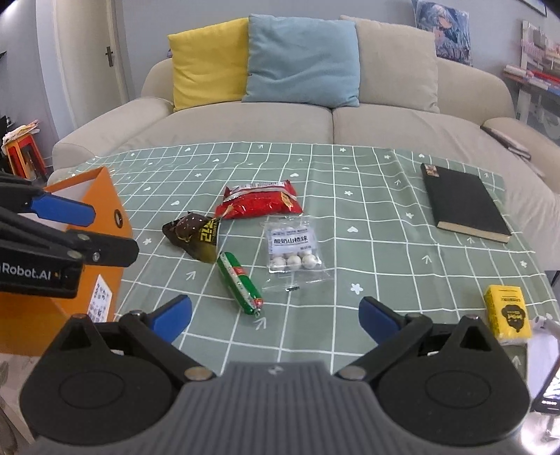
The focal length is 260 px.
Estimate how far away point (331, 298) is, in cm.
25.4
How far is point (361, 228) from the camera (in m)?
0.334
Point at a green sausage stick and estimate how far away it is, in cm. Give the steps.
Pixel: (239, 281)
Edges: (231, 290), (249, 278)
Apparent span = √((249 - 231)² + (290 - 278)²) = 22 px
Real span ≈ 2.2 cm
Distance from the camera = focal length · real span / apparent span = 260 · 2.2 / 22 = 26.0 cm
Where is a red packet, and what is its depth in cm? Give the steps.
Pixel: (258, 203)
Edges: (221, 202), (296, 196)
Apparent span = √((296 - 221)² + (202 - 196)²) = 75 px
Real span ≈ 11.0 cm
Distance from the camera = focal length · real span / apparent span = 260 · 11.0 / 75 = 38.1 cm
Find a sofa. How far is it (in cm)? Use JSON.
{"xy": [315, 119], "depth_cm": 70.9}
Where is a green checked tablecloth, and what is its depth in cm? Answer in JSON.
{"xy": [350, 196], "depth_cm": 39.9}
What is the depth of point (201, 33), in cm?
83.0
